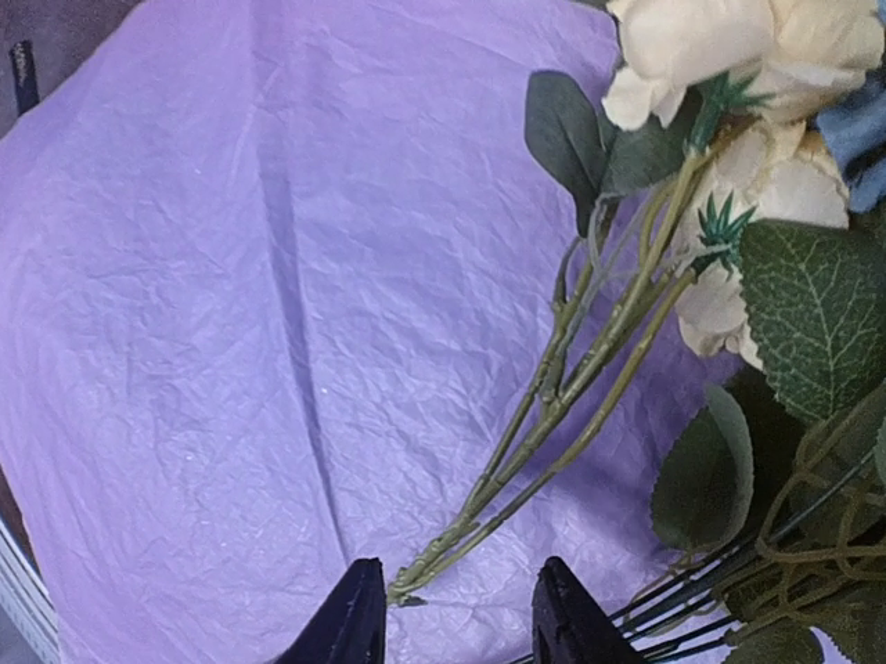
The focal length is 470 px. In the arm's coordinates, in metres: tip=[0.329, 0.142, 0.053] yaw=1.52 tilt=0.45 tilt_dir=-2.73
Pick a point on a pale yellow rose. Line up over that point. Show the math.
Pale yellow rose: pixel (807, 49)
Where the gripper would land: (488, 507)
Error right in the picture ≈ 0.069 m
Error up in the picture ≈ 0.103 m
Picture right, in the arm's axes = (cos(yaw), sin(yaw)) = (cos(1.52), sin(1.52)) = (0.051, 0.999)
Picture up, in the arm's axes = (-sin(yaw), cos(yaw)) = (-0.999, 0.051)
Move = error right × picture right + error up × picture up = 0.069 × (0.051, 0.999) + 0.103 × (-0.999, 0.051) = (-0.099, 0.074) m
Target = tip + move = (0.329, 0.142) + (-0.099, 0.074) = (0.230, 0.216) m
Length of the move = √((-0.099)² + 0.074²) = 0.124 m
Lined up already (within 0.02 m)? 0.124 ≥ 0.02, so no
